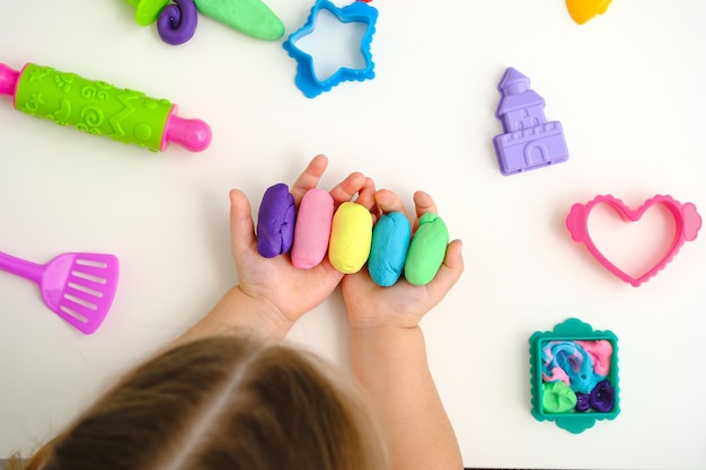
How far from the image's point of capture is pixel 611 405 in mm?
680

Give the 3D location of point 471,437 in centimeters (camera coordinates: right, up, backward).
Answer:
(12, -20, -68)

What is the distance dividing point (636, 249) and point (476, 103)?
229 mm

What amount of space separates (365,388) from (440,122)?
0.29 m

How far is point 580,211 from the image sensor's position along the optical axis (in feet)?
2.26

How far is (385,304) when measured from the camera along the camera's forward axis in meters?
0.68

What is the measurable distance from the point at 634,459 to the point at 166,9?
668 millimetres

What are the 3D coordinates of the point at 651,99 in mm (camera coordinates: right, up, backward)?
(317, 144, -719)

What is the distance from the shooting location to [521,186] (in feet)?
2.33

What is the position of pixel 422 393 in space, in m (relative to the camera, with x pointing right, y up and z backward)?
(0.07, -0.16, -0.67)

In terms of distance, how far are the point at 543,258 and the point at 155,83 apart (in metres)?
0.45

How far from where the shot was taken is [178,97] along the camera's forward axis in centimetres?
72

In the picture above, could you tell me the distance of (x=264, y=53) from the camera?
2.38 ft

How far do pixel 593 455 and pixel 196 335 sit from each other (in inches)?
16.4

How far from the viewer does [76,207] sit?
2.33 ft

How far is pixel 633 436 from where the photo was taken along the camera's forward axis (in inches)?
27.0

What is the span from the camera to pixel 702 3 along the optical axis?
2.38 feet

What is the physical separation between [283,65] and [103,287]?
0.30 meters
